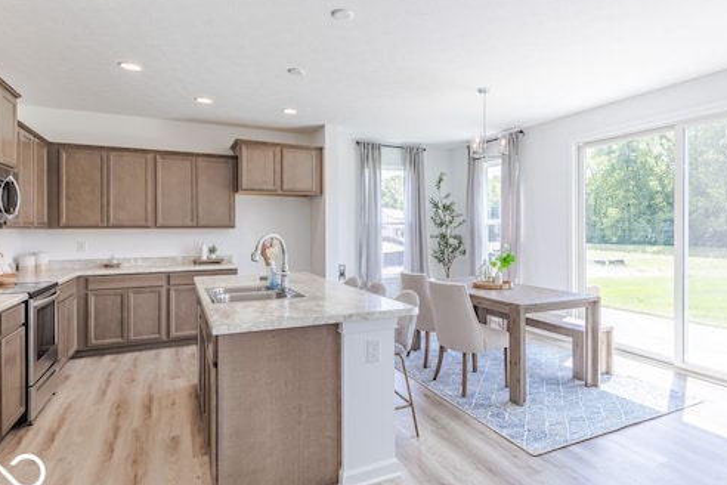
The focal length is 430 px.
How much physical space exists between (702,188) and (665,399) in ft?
6.12

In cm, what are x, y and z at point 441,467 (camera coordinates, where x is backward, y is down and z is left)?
(-241, 123, -43)

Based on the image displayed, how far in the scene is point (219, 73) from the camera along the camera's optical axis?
3664 mm

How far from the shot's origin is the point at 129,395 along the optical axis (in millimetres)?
3582

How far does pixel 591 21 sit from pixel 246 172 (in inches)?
152

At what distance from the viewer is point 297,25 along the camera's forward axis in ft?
9.07

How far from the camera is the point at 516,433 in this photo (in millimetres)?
2741

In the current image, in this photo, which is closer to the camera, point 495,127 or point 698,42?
point 698,42

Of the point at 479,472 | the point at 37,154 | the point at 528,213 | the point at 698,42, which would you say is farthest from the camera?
the point at 528,213

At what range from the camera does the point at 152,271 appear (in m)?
4.80

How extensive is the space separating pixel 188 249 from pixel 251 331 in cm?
380

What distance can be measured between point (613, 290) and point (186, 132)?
525 centimetres

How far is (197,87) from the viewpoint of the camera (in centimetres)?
406

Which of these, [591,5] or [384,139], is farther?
[384,139]

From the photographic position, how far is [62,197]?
4.71 meters

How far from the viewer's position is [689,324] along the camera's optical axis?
149 inches

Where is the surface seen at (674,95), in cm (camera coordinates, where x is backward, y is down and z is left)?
(-372, -134, -284)

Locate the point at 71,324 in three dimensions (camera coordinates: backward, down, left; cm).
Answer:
(-430, 75, 270)

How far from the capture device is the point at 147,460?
2600 millimetres

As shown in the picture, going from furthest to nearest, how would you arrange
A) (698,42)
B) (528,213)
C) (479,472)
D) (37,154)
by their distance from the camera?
(528,213), (37,154), (698,42), (479,472)

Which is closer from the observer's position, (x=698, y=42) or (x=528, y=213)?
(x=698, y=42)

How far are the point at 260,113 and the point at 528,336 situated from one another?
159 inches

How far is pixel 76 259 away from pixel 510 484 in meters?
4.93
